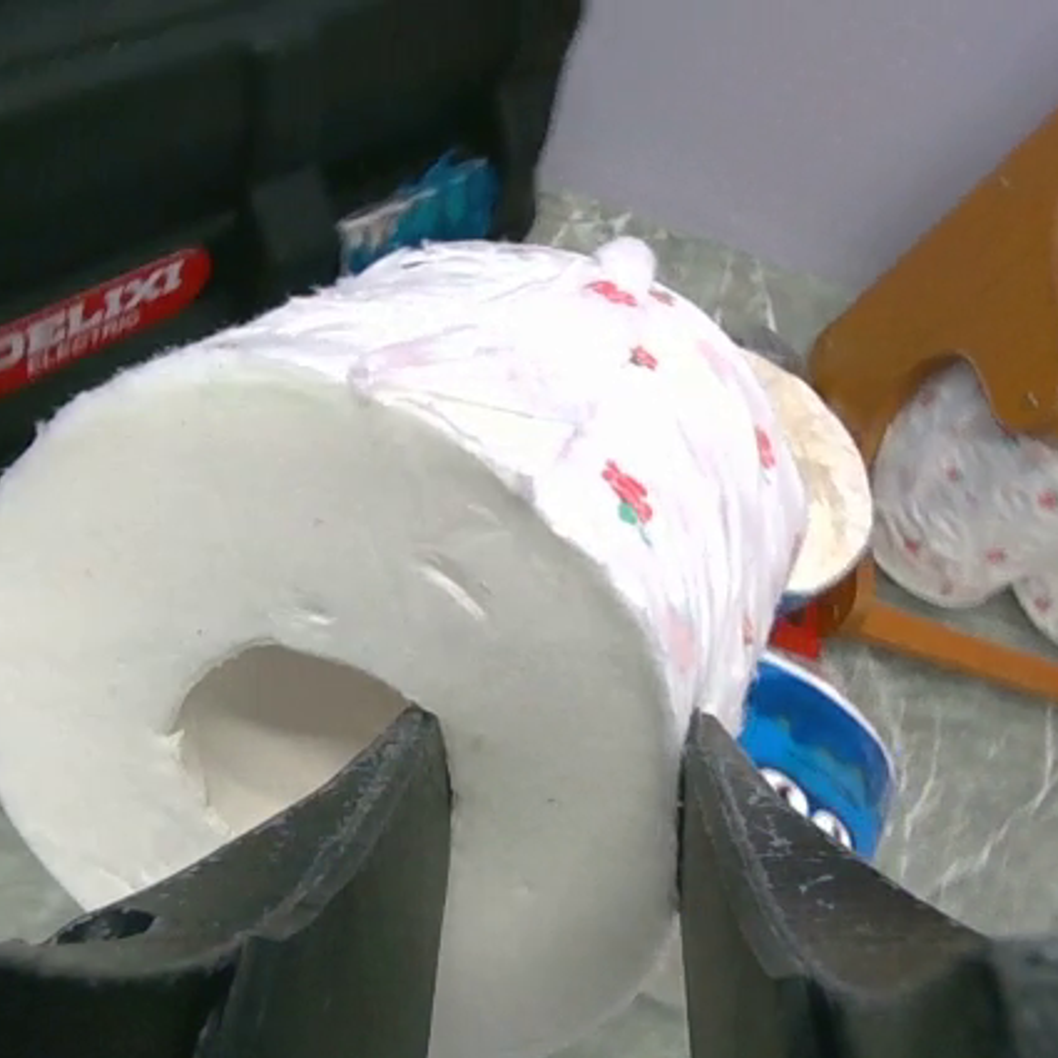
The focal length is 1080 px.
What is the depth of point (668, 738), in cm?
13.1
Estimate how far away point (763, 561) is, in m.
0.189
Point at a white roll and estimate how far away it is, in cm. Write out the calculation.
Position in the image: (436, 486)
Edge pixels: (45, 428), (685, 723)
Size in pixels = √((685 − 45)² + (723 − 428)²) = 705 px
Actual size ≈ 8.5 cm
Depth = focal length × actual size / size in pixels = 1080 × 8.5 / 705 = 13.0 cm
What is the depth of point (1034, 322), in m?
0.452
